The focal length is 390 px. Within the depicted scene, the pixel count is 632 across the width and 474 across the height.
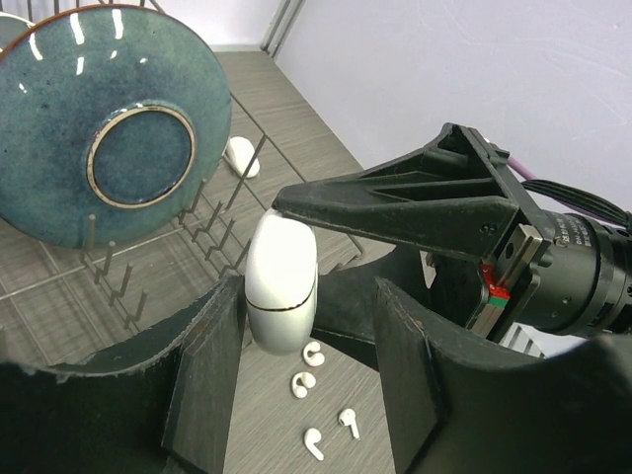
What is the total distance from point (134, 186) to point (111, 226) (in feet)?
0.14

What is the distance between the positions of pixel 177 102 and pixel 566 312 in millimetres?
294

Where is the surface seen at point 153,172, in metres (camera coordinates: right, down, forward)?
(-0.138, -0.056, 0.325)

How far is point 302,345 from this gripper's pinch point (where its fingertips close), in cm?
2.4

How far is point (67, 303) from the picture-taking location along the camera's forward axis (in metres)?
0.35

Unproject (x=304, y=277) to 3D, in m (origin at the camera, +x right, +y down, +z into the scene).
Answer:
(-0.004, 0.012, 0.122)

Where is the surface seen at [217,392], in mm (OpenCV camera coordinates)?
(-26, 41, 102)

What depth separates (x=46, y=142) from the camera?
254 millimetres

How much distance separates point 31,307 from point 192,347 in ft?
1.10

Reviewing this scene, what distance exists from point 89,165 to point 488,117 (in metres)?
0.56

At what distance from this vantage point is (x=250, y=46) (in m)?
0.77

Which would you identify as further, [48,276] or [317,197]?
[48,276]

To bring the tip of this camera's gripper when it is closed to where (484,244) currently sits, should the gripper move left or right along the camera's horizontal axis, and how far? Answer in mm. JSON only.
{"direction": "right", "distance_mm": 60}

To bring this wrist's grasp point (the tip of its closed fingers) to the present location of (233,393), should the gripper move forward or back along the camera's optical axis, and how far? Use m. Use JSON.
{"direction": "back", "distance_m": 0.025}

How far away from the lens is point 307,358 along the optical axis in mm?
440

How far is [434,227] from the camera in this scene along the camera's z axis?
0.430ft

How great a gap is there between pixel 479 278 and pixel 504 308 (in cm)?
1.4

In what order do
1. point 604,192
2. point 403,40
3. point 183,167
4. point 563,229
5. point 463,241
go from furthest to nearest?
point 403,40 → point 604,192 → point 183,167 → point 563,229 → point 463,241

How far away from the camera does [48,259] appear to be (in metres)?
0.36

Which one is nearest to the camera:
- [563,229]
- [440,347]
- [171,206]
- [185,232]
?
[440,347]

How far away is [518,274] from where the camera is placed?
0.459ft

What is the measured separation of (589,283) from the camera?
16.0 cm

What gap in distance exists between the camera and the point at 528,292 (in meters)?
0.14

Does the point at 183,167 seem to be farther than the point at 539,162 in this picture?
No

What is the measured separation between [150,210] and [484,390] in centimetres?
34.7

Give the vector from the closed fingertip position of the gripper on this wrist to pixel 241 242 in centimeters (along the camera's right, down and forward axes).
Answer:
(-9.1, -1.4, 33.9)
